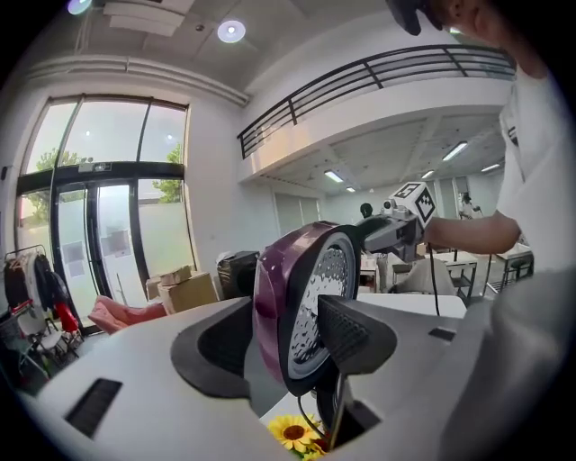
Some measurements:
Find the distance between the point at (289, 123) and the point at (259, 158). Give it in meters.
Approximately 0.89m.
Measured from the camera, is the point at (259, 158) farther than the point at (405, 177)?
no
Report the depth value at the point at (242, 207). Give it in meters.
That's 3.12m.
I'd like the distance from the camera to the point at (285, 129). Give it in meters.
2.28m or so.
So how much further back is the point at (294, 167) than the point at (272, 146), then? Give it in meters.
Approximately 1.05m.
the point at (289, 123) further than 0.9m from cam
yes
